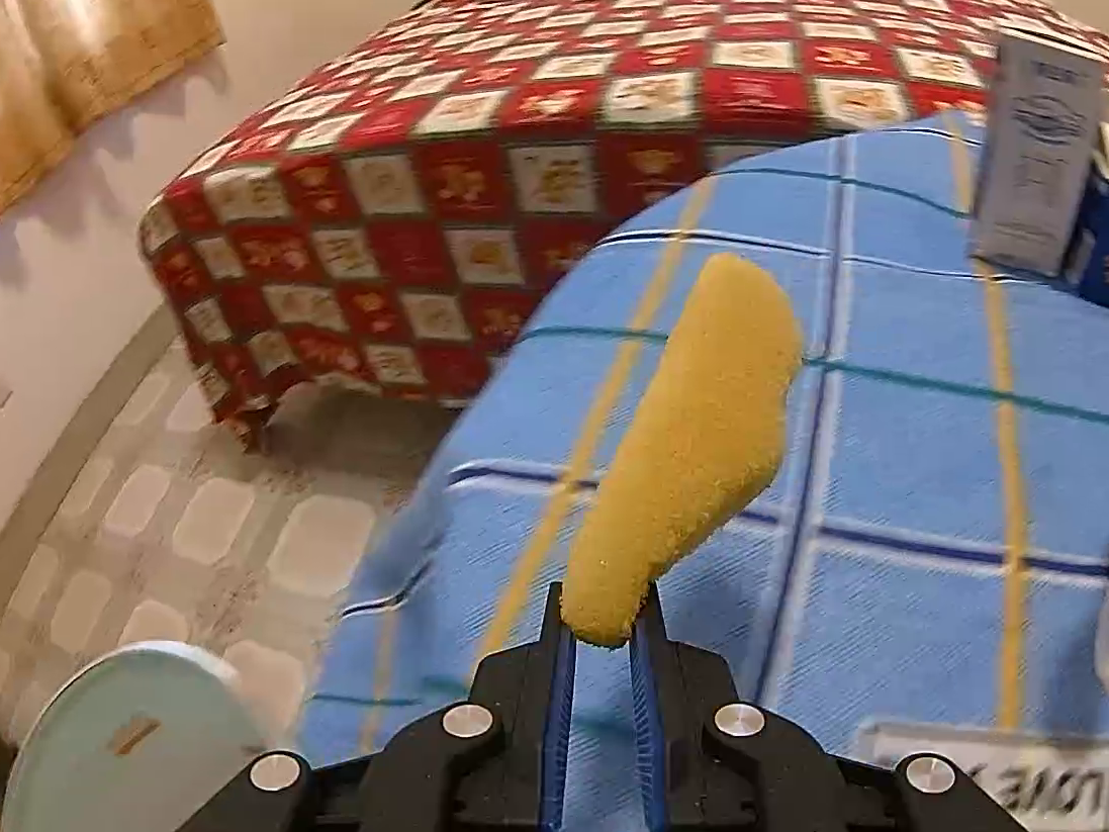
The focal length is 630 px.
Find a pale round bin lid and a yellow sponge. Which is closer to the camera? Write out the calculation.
Pale round bin lid: pixel (135, 744), depth ≈ 24.1 cm
Yellow sponge: pixel (703, 443), depth ≈ 10.9 cm
Comparison: 10.9 < 24.1
Closer to the camera: yellow sponge
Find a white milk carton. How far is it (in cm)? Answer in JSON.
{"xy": [1051, 82], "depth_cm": 19.5}
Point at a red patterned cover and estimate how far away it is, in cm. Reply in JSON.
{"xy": [383, 223], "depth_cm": 66.9}
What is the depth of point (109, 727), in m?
0.23
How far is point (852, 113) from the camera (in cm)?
45.7
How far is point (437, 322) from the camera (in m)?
0.78
